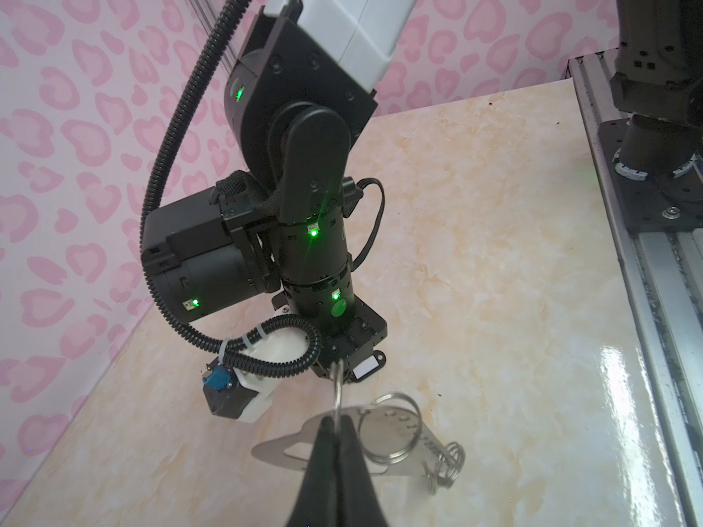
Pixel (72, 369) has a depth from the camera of 46.5 centimetres.
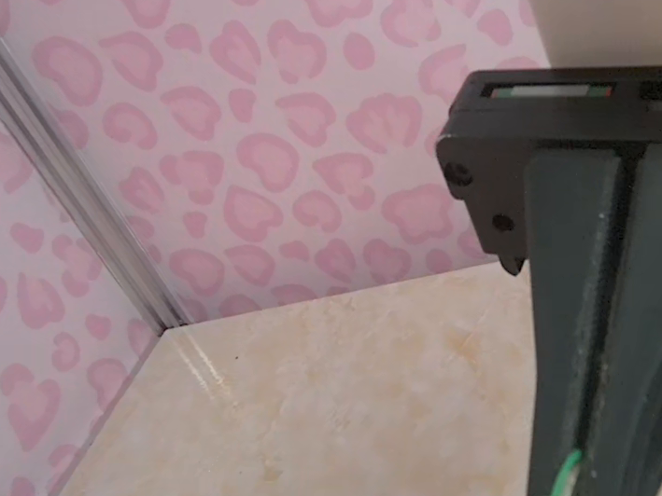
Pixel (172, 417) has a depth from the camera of 74.2 centimetres.
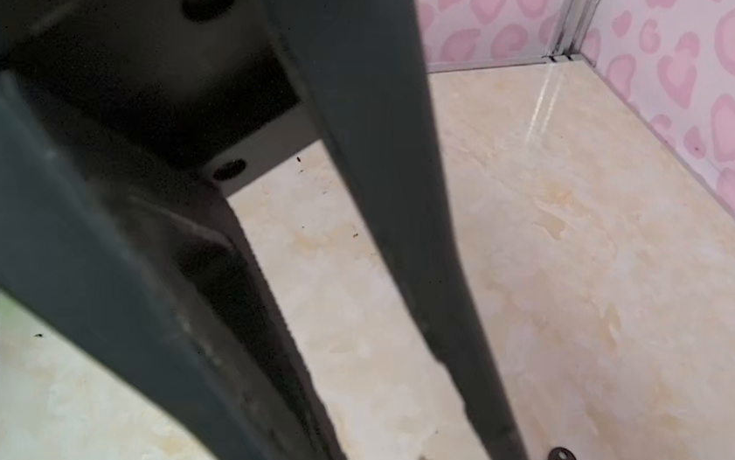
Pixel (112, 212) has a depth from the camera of 7.7 centimetres.
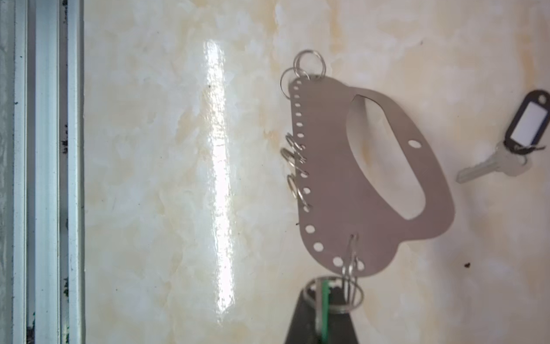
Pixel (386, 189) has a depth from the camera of 21.3 centimetres.
